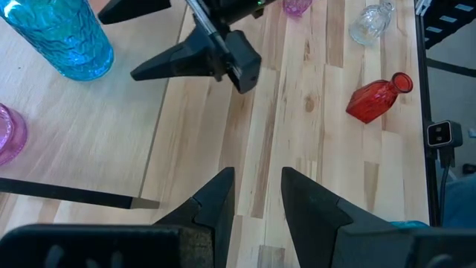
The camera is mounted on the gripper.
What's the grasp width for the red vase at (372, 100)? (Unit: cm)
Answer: About 5.6 cm, judging by the image.
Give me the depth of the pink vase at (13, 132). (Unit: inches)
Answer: Estimated at 8.8 in.
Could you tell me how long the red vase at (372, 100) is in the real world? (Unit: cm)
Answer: 11.4 cm or so.
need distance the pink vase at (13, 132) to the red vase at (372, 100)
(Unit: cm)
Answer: The distance is about 49.5 cm.
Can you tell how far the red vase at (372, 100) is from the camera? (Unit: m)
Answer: Estimated at 0.424 m.
